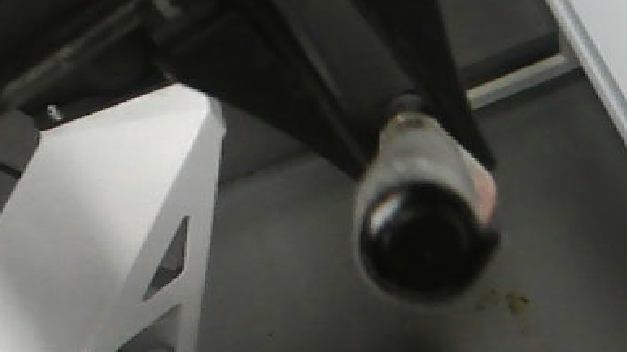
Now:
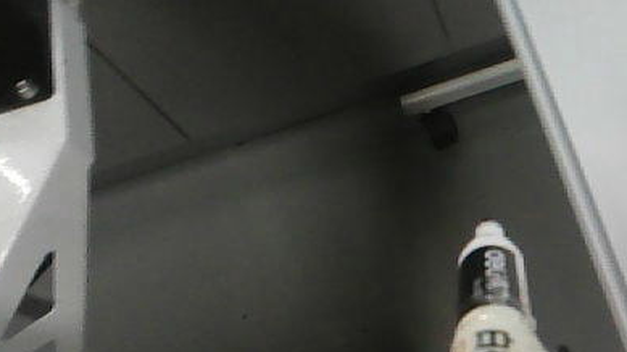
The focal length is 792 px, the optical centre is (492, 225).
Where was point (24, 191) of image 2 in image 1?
[172, 157]
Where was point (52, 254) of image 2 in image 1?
[187, 218]
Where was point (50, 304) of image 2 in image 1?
[180, 268]
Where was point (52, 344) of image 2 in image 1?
[177, 309]
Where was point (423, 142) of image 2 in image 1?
hidden
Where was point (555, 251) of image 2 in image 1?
[564, 250]
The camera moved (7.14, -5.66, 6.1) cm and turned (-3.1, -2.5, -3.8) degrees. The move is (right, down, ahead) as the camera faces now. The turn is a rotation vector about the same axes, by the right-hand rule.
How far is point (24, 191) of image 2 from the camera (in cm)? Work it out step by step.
In image 1: (172, 157)
Lens distortion: small
Without the rotation = (172, 157) rotated by (3.1, 2.5, 3.8) degrees = (216, 95)
Parallax in x = 216 − 24 = 192 px
Pixels from centre = 216 − 492 = -276 px
Depth = (focal length × move right − pixels from centre × move ahead) ÷ parallax = (792 × 7.14 − (-276) × 6.1) ÷ 192 = (5654.88 − (-1683.6)) ÷ 192 = 7338.48 ÷ 192 = 38.2 cm
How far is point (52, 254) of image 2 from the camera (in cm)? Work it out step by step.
In image 1: (187, 218)
Lens distortion: small
Without the rotation = (187, 218) rotated by (3.1, 2.5, 3.8) degrees = (228, 157)
Parallax in x = 228 − 52 = 176 px
Pixels from centre = 228 − 492 = -264 px
Depth = (focal length × move right − pixels from centre × move ahead) ÷ parallax = (792 × 7.14 − (-264) × 6.1) ÷ 176 = (5654.88 − (-1610.4)) ÷ 176 = 7265.28 ÷ 176 = 41.3 cm
